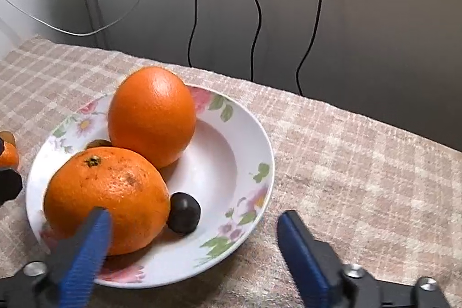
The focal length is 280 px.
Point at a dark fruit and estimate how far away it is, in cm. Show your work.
Position in the image: (183, 219)
Edge pixels: (181, 234), (187, 194)
Size in the image = √((187 − 181)² + (234 − 194)²) = 40 px
True size ≈ 2.5 cm
Depth = focal length × true size / size in the image = 280 × 2.5 / 40 = 17.5 cm
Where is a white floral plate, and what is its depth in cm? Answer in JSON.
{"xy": [226, 165], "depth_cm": 20.6}
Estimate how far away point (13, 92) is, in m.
0.346
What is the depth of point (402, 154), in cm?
21.2
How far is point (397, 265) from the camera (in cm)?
14.4
